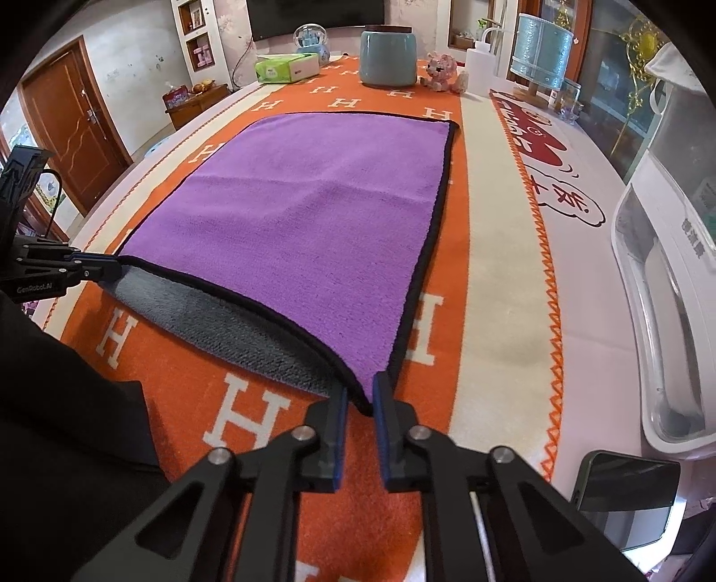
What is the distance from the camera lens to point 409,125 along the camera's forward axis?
0.283 m

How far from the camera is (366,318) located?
158mm

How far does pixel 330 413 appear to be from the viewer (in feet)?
0.306

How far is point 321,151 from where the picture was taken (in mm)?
254

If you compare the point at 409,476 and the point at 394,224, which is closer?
the point at 409,476

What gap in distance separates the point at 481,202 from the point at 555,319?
121 mm

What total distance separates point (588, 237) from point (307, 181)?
284 mm

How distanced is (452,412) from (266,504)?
0.112m

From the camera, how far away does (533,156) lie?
0.273 m

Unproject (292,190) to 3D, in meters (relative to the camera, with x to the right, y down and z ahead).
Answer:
(-0.059, -0.104, 0.221)

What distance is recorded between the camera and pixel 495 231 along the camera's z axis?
197 mm

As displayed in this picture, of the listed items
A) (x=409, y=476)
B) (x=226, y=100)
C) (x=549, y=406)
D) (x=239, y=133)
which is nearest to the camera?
(x=409, y=476)

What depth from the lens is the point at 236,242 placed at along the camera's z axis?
19.3 cm

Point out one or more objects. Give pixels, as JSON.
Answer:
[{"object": "white bin", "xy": [662, 313]}, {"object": "dark phone", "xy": [627, 481]}]

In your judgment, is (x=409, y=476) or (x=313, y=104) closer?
(x=409, y=476)

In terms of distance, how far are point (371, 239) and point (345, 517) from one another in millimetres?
173

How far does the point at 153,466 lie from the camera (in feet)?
0.335

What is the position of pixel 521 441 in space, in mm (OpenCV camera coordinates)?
(92, 75, 121)
